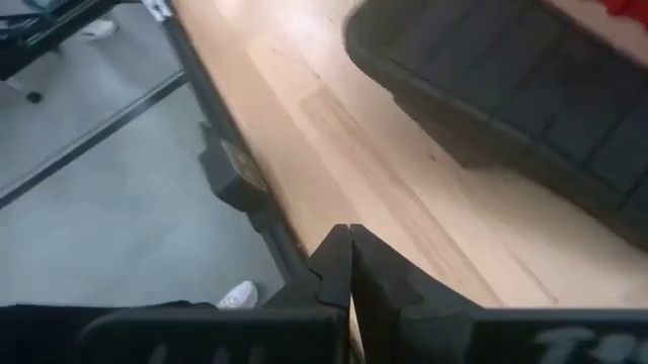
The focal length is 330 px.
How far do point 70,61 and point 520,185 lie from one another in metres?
2.55

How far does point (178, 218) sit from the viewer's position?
1.33 meters

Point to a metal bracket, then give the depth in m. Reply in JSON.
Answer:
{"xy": [233, 173], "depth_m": 0.247}

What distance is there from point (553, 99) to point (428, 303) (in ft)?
0.62

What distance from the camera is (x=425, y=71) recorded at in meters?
0.21

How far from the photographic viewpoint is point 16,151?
1809 mm

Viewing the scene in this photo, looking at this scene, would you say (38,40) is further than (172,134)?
No

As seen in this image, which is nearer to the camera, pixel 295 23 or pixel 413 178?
pixel 413 178

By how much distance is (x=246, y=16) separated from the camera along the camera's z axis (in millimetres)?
405

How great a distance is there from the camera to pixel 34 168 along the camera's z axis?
1.71 meters

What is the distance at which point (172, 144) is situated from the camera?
59.53 inches

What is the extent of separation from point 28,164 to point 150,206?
0.90 meters

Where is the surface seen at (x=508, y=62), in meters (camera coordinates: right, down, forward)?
(0.115, -0.074, 0.203)

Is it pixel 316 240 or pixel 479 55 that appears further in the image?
pixel 316 240

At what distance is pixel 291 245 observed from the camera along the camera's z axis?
0.27 metres

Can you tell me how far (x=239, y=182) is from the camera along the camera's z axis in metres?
0.25

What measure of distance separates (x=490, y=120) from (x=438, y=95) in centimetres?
3.4

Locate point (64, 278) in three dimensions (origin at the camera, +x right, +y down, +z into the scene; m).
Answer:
(-1.099, 0.414, 1.388)
